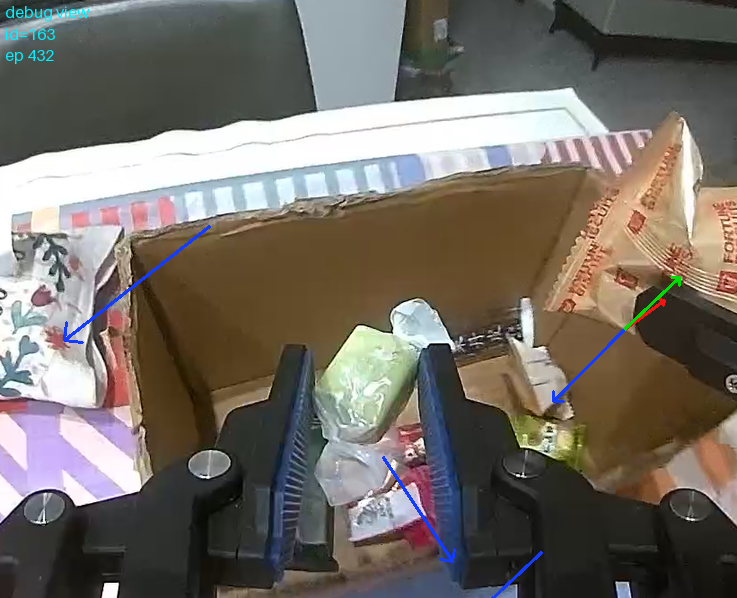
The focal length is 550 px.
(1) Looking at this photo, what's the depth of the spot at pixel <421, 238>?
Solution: Approx. 0.267 metres.
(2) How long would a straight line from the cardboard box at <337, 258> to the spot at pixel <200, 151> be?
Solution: Approx. 0.279 metres.
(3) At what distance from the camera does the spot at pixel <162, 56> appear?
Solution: Approx. 0.487 metres.
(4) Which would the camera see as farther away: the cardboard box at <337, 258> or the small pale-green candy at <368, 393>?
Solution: The cardboard box.
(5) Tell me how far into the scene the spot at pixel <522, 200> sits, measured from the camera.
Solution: Approx. 0.268 metres.
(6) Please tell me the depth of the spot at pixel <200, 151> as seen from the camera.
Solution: Approx. 0.474 metres.
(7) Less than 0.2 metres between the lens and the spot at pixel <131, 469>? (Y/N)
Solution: N.
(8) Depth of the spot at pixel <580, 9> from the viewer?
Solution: Approx. 2.022 metres.
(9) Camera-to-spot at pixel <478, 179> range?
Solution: Approx. 0.250 metres.
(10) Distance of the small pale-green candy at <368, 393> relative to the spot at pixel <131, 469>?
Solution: Approx. 0.248 metres.
